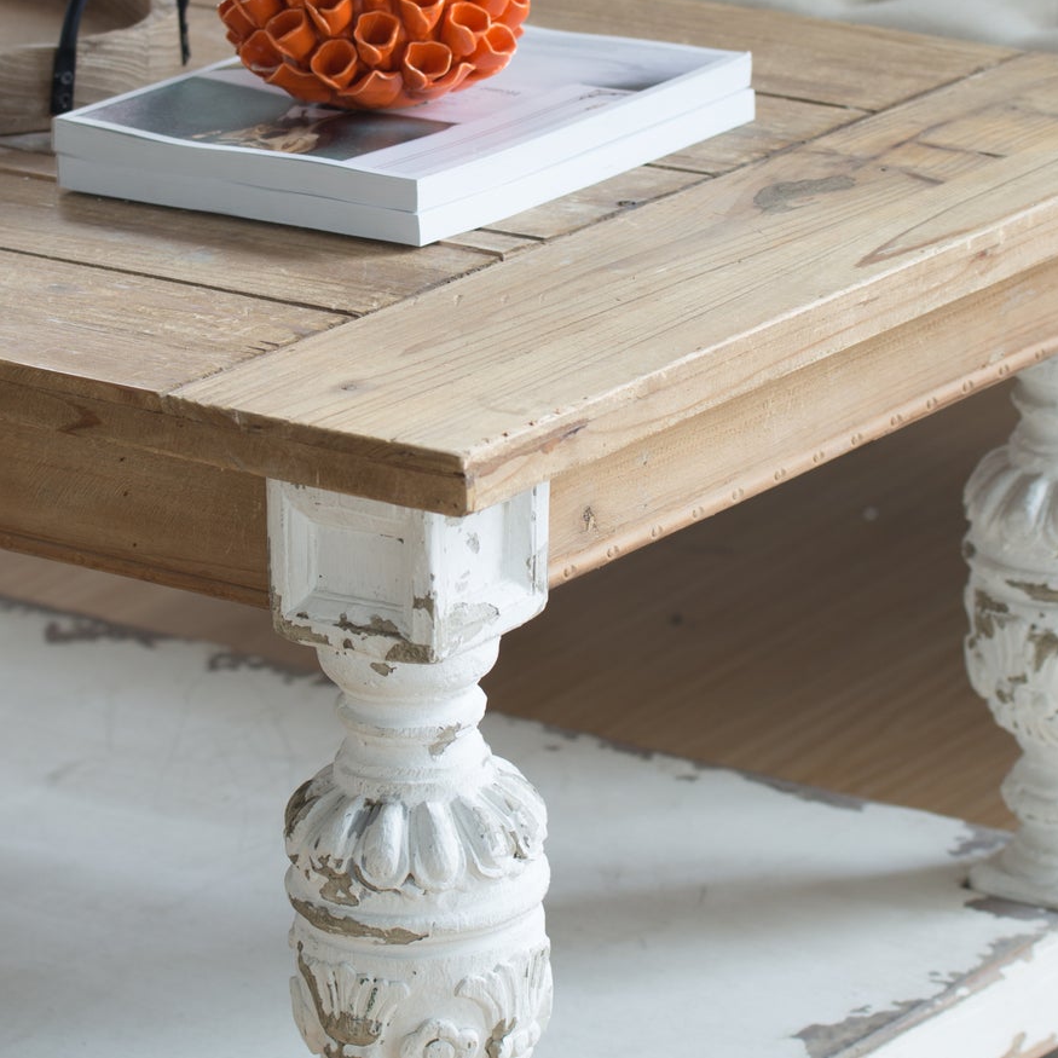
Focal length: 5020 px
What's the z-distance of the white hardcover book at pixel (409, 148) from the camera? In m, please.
The camera is separated from the white hardcover book at pixel (409, 148) by 2.27m.
